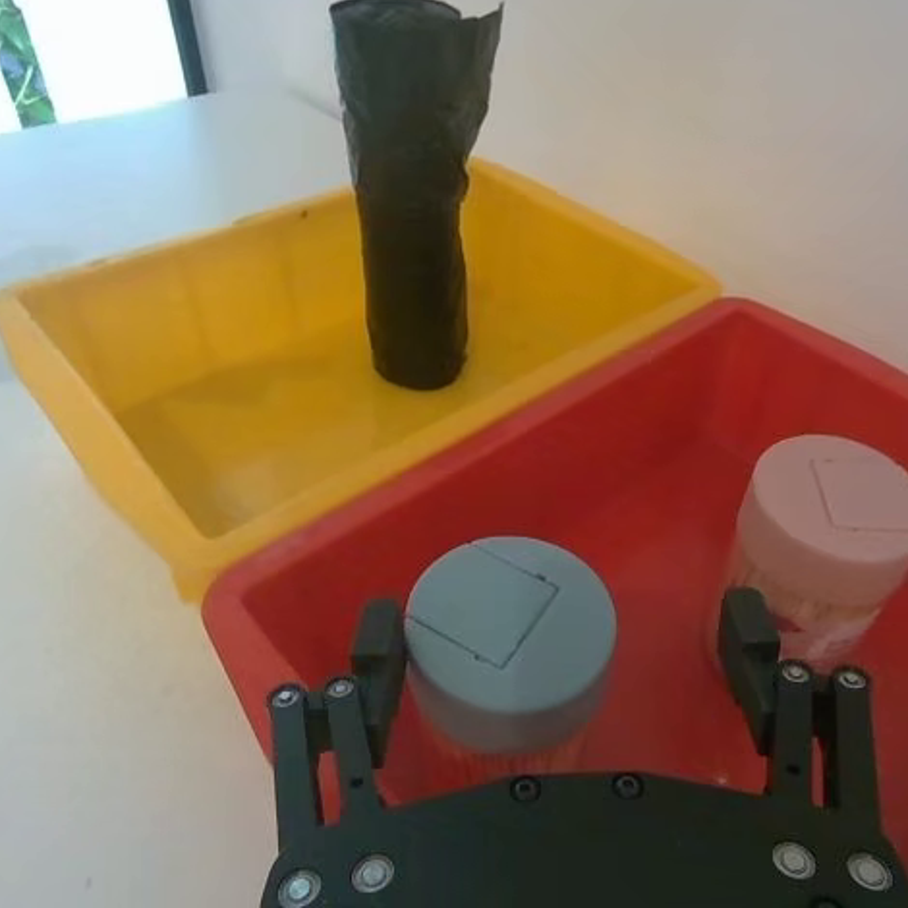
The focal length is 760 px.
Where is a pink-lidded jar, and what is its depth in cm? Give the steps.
Location: (831, 522)
Edge pixels: (742, 506), (895, 588)
Apparent size = √((895 - 742)² + (588 - 506)²) = 174 px
Real size ≈ 4.5 cm
Depth = focal length · real size / apparent size = 760 · 4.5 / 174 = 19.7 cm
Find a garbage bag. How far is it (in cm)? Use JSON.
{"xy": [416, 58], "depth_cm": 25.6}
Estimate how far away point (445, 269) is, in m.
0.32
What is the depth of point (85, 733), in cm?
23.5
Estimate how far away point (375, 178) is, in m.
0.29
